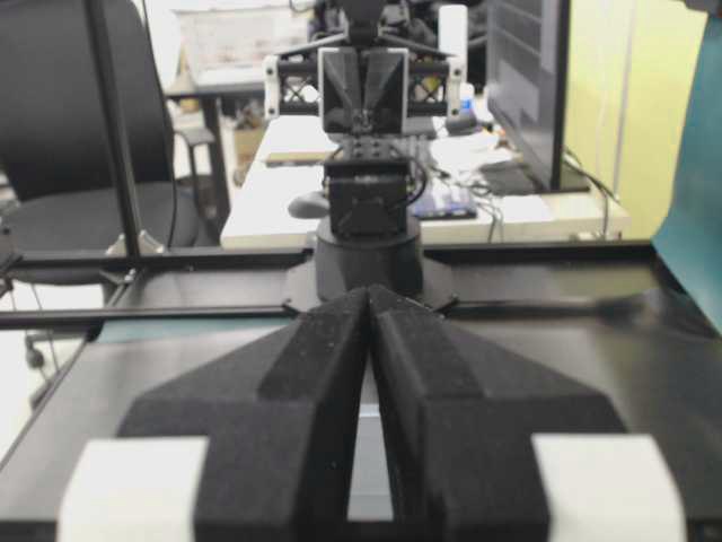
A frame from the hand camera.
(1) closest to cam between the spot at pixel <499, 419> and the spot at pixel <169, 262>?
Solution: The spot at pixel <499, 419>.
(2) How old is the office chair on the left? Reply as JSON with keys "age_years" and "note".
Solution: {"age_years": null, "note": "can't tell the chair's age from a photo"}
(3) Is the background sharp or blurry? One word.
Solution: Blurry
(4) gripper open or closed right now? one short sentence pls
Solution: The gripper looks closed, with its fingers meeting at the tips.
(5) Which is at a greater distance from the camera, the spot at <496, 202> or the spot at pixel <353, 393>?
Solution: The spot at <496, 202>.
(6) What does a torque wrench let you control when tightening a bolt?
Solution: The torque applied to it
